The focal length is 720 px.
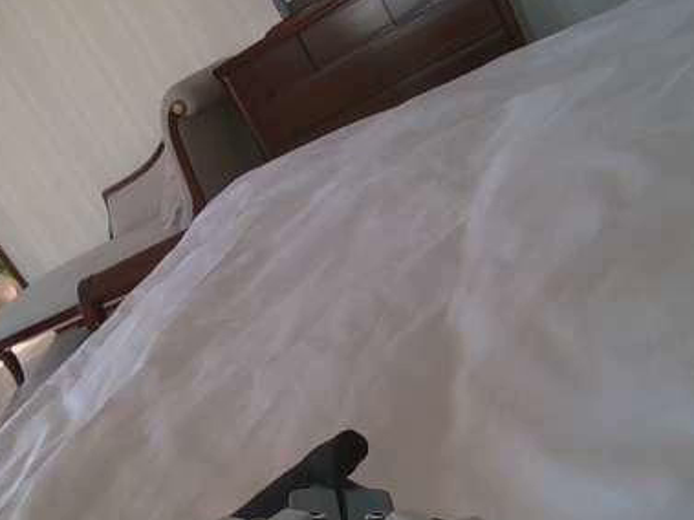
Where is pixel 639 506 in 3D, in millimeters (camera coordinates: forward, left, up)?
(291, -120, -101)

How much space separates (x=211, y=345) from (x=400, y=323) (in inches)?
9.56

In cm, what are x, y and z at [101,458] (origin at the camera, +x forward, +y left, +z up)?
(58.1, 20.8, -16.8)

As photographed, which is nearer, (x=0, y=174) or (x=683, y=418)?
(x=683, y=418)

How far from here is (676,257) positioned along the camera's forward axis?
0.43m

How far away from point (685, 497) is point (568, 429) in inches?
3.00

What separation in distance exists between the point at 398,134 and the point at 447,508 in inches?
32.74

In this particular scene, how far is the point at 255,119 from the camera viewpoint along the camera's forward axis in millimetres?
3090

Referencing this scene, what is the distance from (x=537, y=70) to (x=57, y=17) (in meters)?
3.20

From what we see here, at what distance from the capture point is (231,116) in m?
3.28

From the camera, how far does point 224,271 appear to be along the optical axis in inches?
35.63

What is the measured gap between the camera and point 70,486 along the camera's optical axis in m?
0.56

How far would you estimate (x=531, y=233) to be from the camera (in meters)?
0.55

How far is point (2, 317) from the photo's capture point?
145.25 inches

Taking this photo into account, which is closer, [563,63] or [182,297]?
[182,297]

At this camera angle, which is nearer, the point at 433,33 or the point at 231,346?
the point at 231,346

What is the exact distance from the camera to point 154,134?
3.75 m

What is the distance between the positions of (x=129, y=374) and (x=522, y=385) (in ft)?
1.54

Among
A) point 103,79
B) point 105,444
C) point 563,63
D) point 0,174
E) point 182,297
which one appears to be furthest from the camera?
point 0,174

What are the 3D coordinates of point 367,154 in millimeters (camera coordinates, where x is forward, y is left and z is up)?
(1094, -29, 154)

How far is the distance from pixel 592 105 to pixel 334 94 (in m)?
2.29

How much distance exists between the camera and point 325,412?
0.48 meters

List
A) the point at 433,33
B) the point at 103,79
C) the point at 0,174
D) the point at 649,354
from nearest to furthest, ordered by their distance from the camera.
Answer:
1. the point at 649,354
2. the point at 433,33
3. the point at 103,79
4. the point at 0,174
